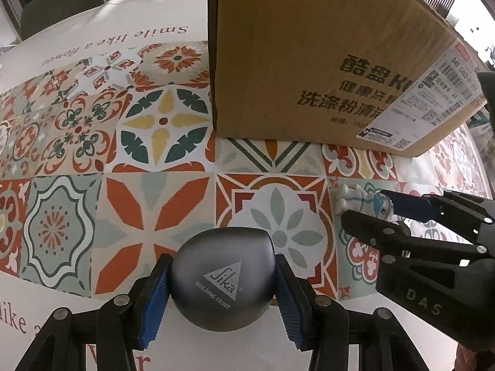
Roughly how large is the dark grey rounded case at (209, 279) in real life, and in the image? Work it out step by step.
True span ≈ 5.1 cm
Edges: (169, 279), (274, 279)
Span in the image = 274 - 169 = 105 px
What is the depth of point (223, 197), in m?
0.157
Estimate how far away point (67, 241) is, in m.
0.143
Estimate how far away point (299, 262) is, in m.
0.144
